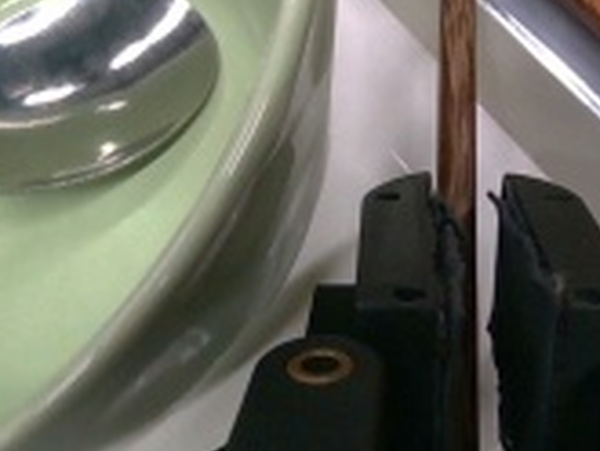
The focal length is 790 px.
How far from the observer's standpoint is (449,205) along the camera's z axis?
0.331 ft

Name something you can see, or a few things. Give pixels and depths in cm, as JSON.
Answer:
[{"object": "green bowl", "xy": [223, 216], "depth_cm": 6.6}, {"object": "spoon", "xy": [60, 81], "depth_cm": 13.0}]

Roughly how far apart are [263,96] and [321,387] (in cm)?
2.5

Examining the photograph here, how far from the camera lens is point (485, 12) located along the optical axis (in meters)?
0.117

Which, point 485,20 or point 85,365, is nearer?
point 85,365

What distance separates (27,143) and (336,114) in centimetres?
5.1

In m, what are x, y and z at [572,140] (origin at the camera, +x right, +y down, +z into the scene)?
(0.043, -0.013, 0.119)

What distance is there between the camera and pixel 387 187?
0.326 feet

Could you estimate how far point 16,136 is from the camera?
12.8 cm

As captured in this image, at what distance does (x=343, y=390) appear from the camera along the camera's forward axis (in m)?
0.067

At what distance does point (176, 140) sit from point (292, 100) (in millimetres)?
69

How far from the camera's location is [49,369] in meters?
0.131

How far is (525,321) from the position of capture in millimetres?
81

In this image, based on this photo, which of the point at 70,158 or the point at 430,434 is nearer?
the point at 430,434

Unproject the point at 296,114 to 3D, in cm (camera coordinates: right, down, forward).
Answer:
(0.0, -1.1, 7.6)

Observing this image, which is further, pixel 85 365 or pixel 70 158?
pixel 70 158

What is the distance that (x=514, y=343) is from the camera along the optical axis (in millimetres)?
85
